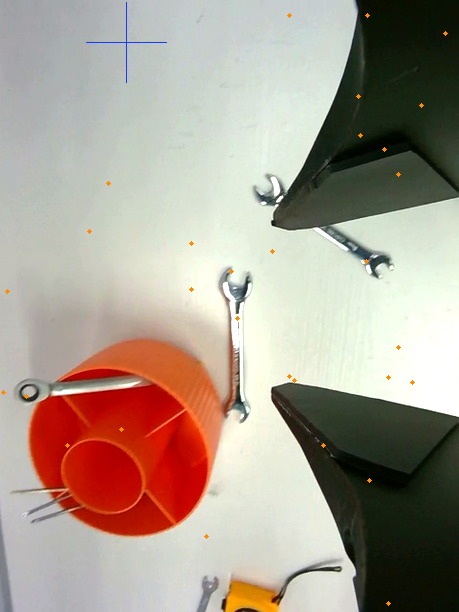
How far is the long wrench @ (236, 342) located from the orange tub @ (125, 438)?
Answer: 133 millimeters
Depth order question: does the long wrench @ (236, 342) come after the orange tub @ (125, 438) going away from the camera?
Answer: yes
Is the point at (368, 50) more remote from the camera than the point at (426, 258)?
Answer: no
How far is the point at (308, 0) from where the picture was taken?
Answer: 286 millimeters
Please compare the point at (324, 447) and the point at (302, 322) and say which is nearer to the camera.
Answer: the point at (324, 447)
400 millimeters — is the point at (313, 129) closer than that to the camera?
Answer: yes
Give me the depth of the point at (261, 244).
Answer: 331 millimeters
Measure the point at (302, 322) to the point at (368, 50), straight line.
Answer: 305 millimeters
